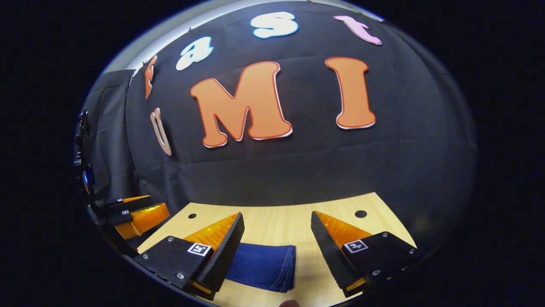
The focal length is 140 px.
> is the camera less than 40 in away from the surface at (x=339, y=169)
Yes.
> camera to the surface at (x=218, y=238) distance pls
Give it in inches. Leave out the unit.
3.5
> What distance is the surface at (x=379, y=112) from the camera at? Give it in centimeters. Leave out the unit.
35.3
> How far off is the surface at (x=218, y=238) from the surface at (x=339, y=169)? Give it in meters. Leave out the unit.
0.495
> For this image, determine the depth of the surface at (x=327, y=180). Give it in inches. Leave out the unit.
20.1
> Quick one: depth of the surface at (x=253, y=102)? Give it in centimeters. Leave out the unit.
39.7
